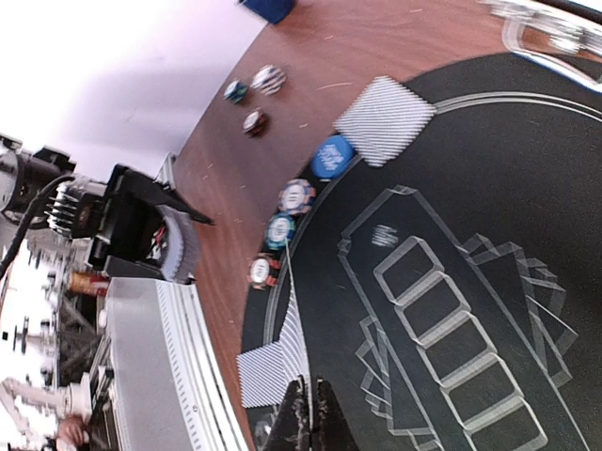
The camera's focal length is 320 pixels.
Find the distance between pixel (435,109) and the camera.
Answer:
Pixel (435,109) sits 0.251m from the camera.
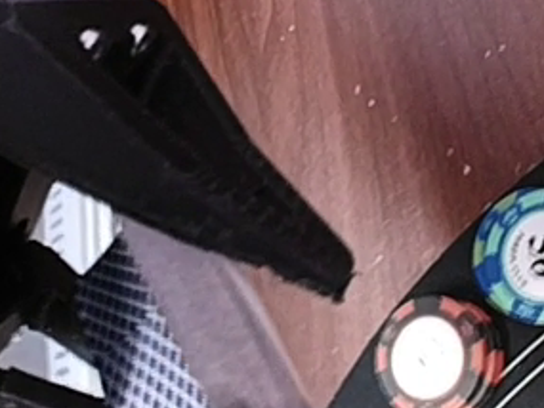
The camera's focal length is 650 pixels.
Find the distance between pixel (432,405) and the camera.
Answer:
Pixel (432,405) sits 0.195m from the camera.
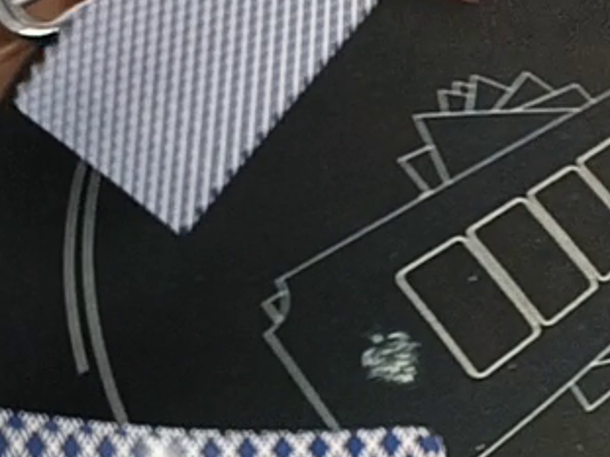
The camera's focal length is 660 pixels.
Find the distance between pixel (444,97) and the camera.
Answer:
Pixel (444,97) sits 0.278m from the camera.
